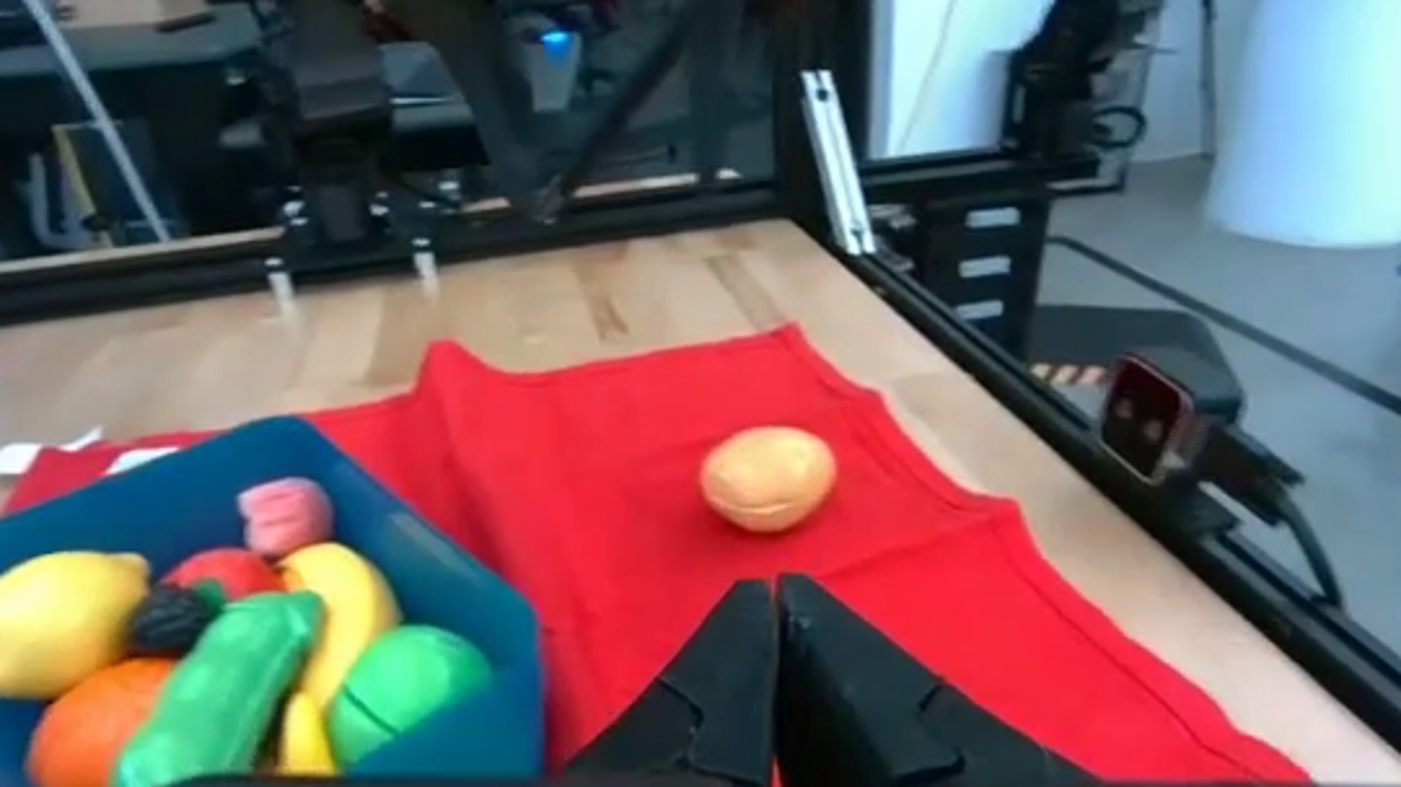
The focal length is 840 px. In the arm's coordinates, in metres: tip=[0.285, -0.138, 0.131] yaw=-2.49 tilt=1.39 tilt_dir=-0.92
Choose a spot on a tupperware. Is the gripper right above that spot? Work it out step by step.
Tupperware: pixel (226, 679)
Where the gripper would land: below the image
Error right in the image ≈ -0.143 m
Error up in the image ≈ 0.085 m
Image right, in the arm's axes = (cos(yaw), sin(yaw)) = (cos(-2.49), sin(-2.49)) = (-0.795, -0.606)
Image up, in the arm's axes = (-sin(yaw), cos(yaw)) = (0.606, -0.795)
Move = error right × image right + error up × image up = -0.143 × (-0.795, -0.606) + 0.085 × (0.606, -0.795) = (0.165, 0.019) m
Target = tip + move = (0.285, -0.138) + (0.165, 0.019) = (0.450, -0.119) m
Length of the move = √(0.165² + 0.019²) = 0.166 m
Lined up (within 0.02 m)? 0.166 ≥ 0.02, so no
